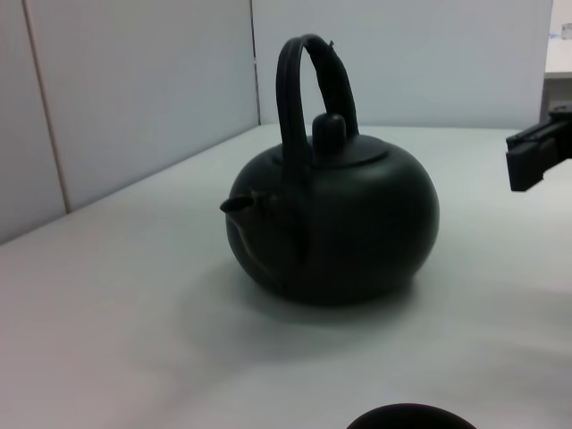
For the log: distance between the teapot at pixel [335, 224] and point [298, 50]? Use millimetres. Tell me briefly. -> Estimated: 100 mm.
Less than 500 mm from the camera: is that where the teapot at pixel [335, 224] is? (yes/no) -> yes
So which is further, point [165, 397] or point [416, 74]? Tell me briefly. -> Point [416, 74] lies farther out.
Depth estimate for point [101, 372], please. Use millimetres. Tell me briefly. -> I'd say 287 mm.
In this picture, how far from the camera is point [98, 294]? Use millimetres. Tell me briefly. -> About 367 mm.
Point [58, 192] vs point [298, 95], which is nearer the lens? Tell me briefly. -> Pretty sure it's point [298, 95].
